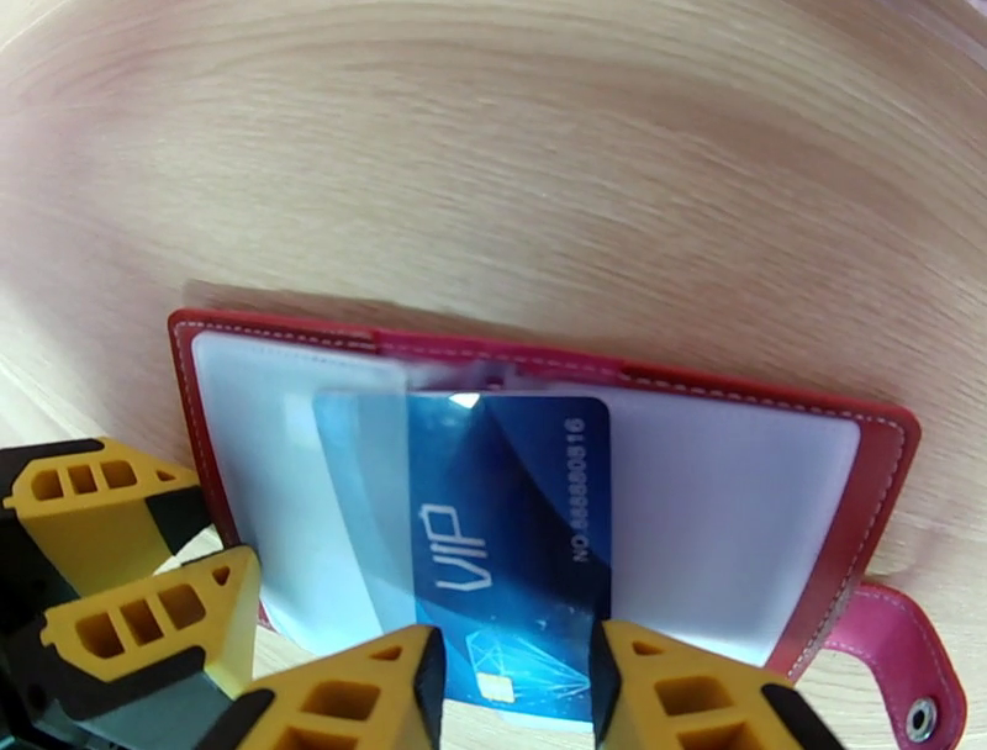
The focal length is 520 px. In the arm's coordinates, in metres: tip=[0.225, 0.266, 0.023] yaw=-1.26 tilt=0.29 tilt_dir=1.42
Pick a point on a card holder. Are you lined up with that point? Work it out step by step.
Card holder: pixel (727, 492)
Going straight down, the gripper lands at: (532, 617)
Error right in the picture ≈ 0.032 m
Error up in the picture ≈ 0.032 m
Picture right, in the arm's axes = (cos(yaw), sin(yaw)) = (cos(-1.26), sin(-1.26)) = (0.306, -0.952)
Picture up, in the arm's axes = (-sin(yaw), cos(yaw)) = (0.952, 0.306)
Move = error right × picture right + error up × picture up = 0.032 × (0.306, -0.952) + 0.032 × (0.952, 0.306) = (0.040, -0.021) m
Target = tip + move = (0.225, 0.266) + (0.040, -0.021) = (0.265, 0.245) m
Length of the move = √(0.040² + (-0.021)²) = 0.045 m
Lined up (within 0.02 m)? 0.045 ≥ 0.02, so no
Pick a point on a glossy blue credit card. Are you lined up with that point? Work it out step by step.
Glossy blue credit card: pixel (517, 492)
Going straight down, the gripper lands at: (532, 617)
Error right in the picture ≈ -0.003 m
Error up in the picture ≈ 0.029 m
Picture right, in the arm's axes = (cos(yaw), sin(yaw)) = (cos(-1.26), sin(-1.26)) = (0.306, -0.952)
Picture up, in the arm's axes = (-sin(yaw), cos(yaw)) = (0.952, 0.306)
Move = error right × picture right + error up × picture up = -0.003 × (0.306, -0.952) + 0.029 × (0.952, 0.306) = (0.027, 0.012) m
Target = tip + move = (0.225, 0.266) + (0.027, 0.012) = (0.252, 0.278) m
Length of the move = √(0.027² + 0.012²) = 0.030 m
Lined up (within 0.02 m)? 0.030 ≥ 0.02, so no
